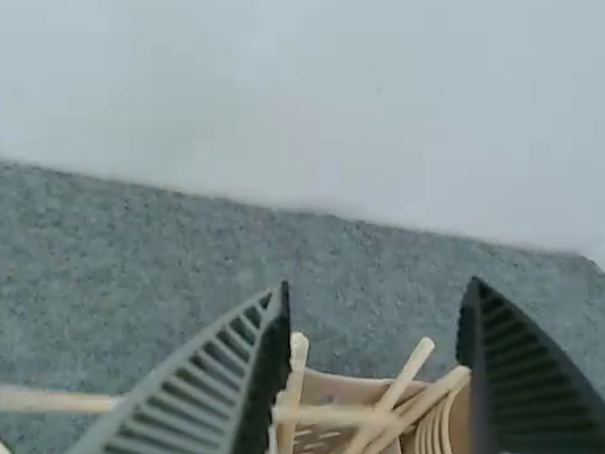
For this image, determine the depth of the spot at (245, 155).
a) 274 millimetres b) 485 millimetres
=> b)
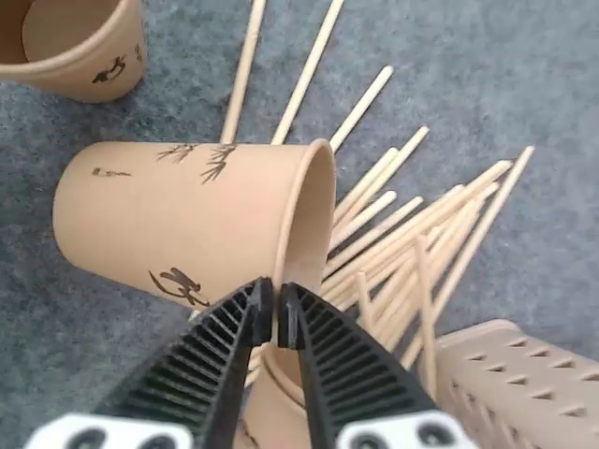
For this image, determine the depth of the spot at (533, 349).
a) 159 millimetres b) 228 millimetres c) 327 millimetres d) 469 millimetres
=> b)
